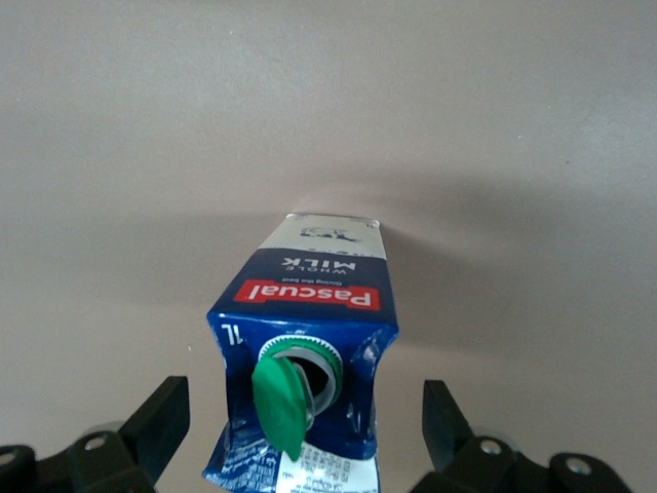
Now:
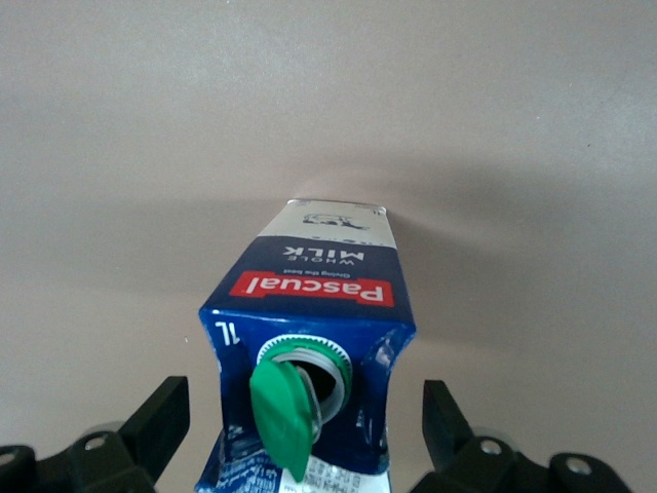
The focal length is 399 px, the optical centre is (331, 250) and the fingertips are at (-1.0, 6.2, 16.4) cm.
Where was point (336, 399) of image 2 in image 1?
[328, 393]
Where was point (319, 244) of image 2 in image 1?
[315, 256]
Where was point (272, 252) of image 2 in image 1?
[272, 262]
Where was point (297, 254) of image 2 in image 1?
[294, 264]
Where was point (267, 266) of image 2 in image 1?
[267, 275]
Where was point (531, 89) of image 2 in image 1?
[512, 111]
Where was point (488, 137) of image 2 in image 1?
[473, 154]
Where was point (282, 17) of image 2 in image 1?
[281, 46]
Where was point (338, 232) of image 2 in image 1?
[332, 244]
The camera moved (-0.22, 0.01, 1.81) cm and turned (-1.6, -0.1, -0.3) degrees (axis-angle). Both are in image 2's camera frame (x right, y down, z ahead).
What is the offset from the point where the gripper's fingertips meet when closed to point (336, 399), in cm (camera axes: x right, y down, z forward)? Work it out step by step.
In image 1: (328, 393)
Lens distortion: small
With the camera's turn undone = (328, 393) rotated by (1.6, 0.1, 0.3) degrees = (328, 381)
Disparity in y = 381 - 399 = -18 px
Pixels from centre = 381 - 250 = 131 px
Depth = (focal length * move down - pixels from centre * move ahead) / disparity = (399 * 0.01 - 131 * 1.81) / (-18) = (3.99 - 237.11) / (-18) = -233.12 / (-18) = 13.0 cm
Right of the camera = (x - centre x) * depth / focal length = (336 - 331) * 13.0 / 399 = 0.2 cm
Down from the camera = (y - centre y) * depth / focal length = (399 - 250) * 13.0 / 399 = 4.9 cm
Offset = (right, down, depth) - fingertips = (0.2, 4.9, 13.0) - (-1.0, 6.2, 16.4) = (1.2, -1.3, -3.4) cm
Would the fingertips close on that exact spot? maybe
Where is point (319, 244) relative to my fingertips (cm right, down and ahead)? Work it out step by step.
In image 1: (315, 256)
Lens distortion: small
With the camera's turn undone = (315, 256) rotated by (1.6, 0.1, 0.3) degrees = (316, 245)
Disparity in x = 316 - 319 = -3 px, too small to triangulate
Depth by eye ≈ 19.0 cm
Right of the camera = (x - centre x) * depth / focal length = (319 - 331) * 19.0 / 399 = -0.6 cm
Down from the camera = (y - centre y) * depth / focal length = (244 - 250) * 19.0 / 399 = -0.3 cm
Offset = (right, down, depth) - fingertips = (-0.6, -0.3, 19.0) - (-1.0, 6.2, 16.4) = (0.4, -6.5, 2.6) cm
Would the fingertips close on that exact spot? no
